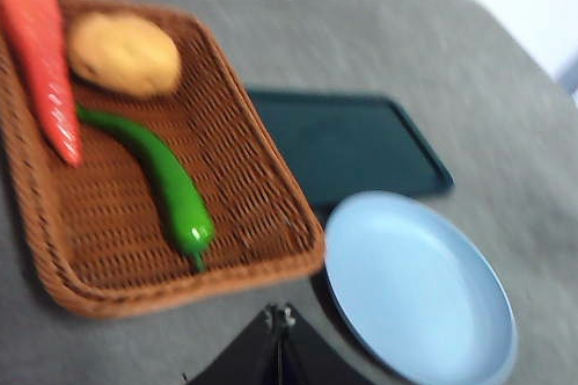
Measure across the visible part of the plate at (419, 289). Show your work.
Real size: about 20.2 cm
Opposite edges: (331, 214), (507, 377)
Size in the image = sqrt((507 - 331)^2 + (377 - 214)^2) = 240 px
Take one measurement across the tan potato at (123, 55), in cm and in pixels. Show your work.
Real size: about 6.5 cm
Opposite edges: (123, 12), (123, 93)
Size in the image = 93 - 12 = 81 px
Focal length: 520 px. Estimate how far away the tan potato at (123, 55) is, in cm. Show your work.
Depth = focal length * real size / size in the image = 520 * 6.5 / 81 = 41.7 cm
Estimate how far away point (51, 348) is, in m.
0.32
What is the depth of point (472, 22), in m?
1.02
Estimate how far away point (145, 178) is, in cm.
41.4
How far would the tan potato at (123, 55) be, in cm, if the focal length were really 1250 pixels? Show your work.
Depth = focal length * real size / size in the image = 1250 * 6.5 / 81 = 100.3 cm
